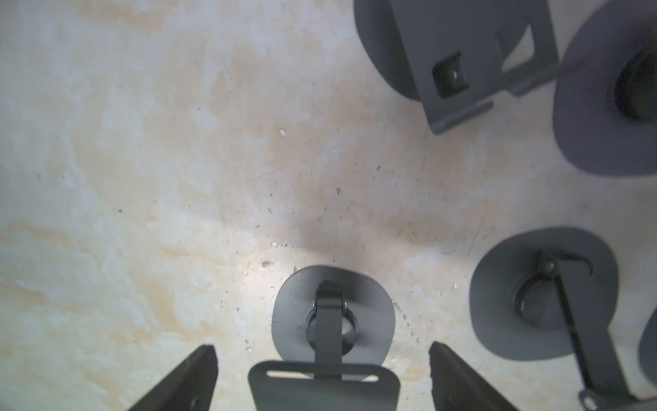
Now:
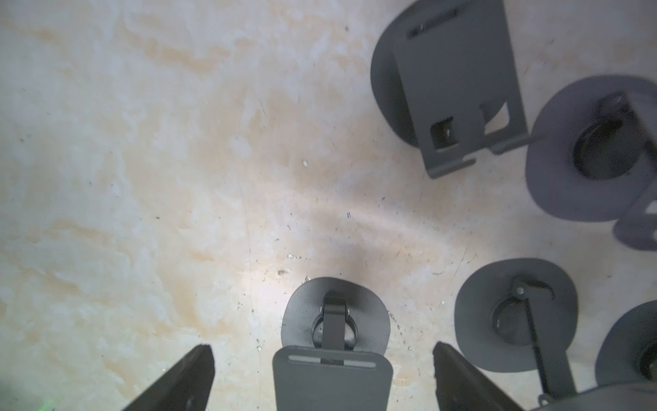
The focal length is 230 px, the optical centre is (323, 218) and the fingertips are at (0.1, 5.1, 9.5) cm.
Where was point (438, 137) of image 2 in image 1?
[442, 83]
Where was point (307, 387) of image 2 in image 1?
[296, 405]
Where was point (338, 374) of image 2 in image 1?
[331, 390]
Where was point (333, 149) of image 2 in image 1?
[314, 112]
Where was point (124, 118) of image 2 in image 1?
[66, 95]
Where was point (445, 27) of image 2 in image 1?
out of view
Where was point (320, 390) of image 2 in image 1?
[310, 406]
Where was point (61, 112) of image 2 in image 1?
out of view
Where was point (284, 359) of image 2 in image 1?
[262, 376]
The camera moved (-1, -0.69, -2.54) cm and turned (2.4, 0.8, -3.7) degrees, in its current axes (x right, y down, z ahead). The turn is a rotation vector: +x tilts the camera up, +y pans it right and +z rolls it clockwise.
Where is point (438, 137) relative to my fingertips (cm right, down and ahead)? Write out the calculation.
Match in image 1: (442, 83)
Lens distortion: small
With the camera's turn undone = (442, 83) rotated by (-2.4, -0.8, 3.7) degrees = (443, 104)
Shift in y = 104 - 137 = -33 px
Pixels from centre = 104 - 218 = -114 px
Depth = (focal length × move down - pixels from centre × move ahead) / shift = (230 × (-0.69) - (-114) × (-2.54)) / (-33) = (-158.7 - 289.56) / (-33) = -448.26 / (-33) = 13.6 cm
Right of the camera ≈ 6.8 cm
Down from the camera ≈ -4.5 cm
From the fingertips = (right, down, depth) - fingertips = (6.8, -4.5, 13.6) - (0.1, 5.1, 9.5) = (6.7, -9.6, 4.1) cm
Between the fingers? no
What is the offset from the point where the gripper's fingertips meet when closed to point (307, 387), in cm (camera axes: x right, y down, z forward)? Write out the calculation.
Match in image 1: (296, 405)
Lens distortion: small
With the camera's turn undone = (296, 405) rotated by (-2.4, -0.8, 3.7) degrees = (279, 420)
Shift in y = 420 - 387 = 33 px
Pixels from centre = 420 - 218 = 202 px
Depth = (focal length × move down - pixels from centre × move ahead) / shift = (230 × (-0.69) - 202 × (-2.54)) / 33 = (-158.7 - (-513.08)) / 33 = 354.38 / 33 = 10.7 cm
Right of the camera ≈ -0.8 cm
Down from the camera ≈ 7.3 cm
From the fingertips = (right, down, depth) - fingertips = (-0.8, 7.3, 10.7) - (0.1, 5.1, 9.5) = (-0.9, 2.2, 1.2) cm
Between the fingers? no
